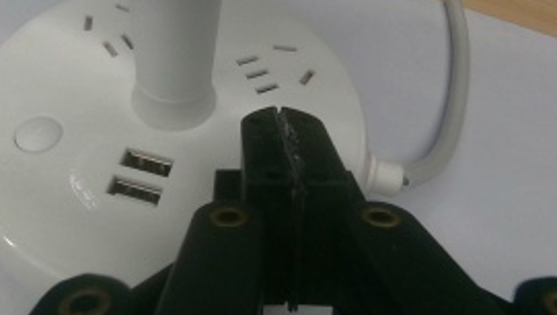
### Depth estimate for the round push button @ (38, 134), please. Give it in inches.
4.4 in

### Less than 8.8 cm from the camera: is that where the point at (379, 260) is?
Yes

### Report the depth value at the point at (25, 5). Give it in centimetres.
17.7 cm

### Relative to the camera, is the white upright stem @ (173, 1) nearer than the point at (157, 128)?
Yes

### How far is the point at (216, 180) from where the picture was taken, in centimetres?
10.3 cm

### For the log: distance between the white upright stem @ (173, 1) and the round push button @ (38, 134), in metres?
0.055 m

